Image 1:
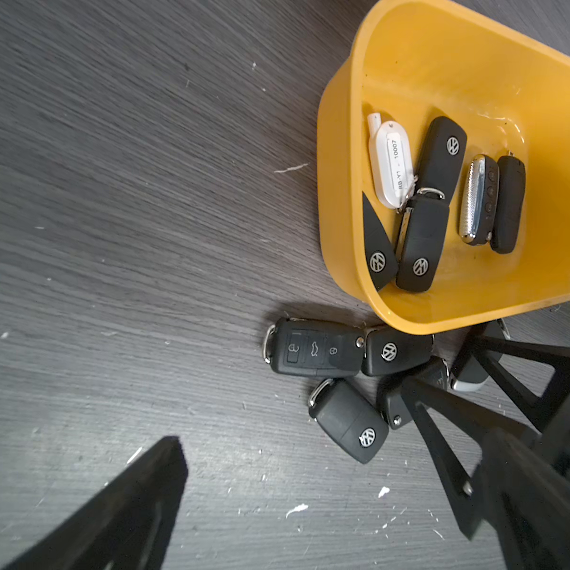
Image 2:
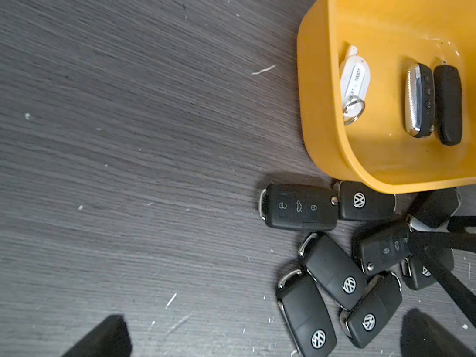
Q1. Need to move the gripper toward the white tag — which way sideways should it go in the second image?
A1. right

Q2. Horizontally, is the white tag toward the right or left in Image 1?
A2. right

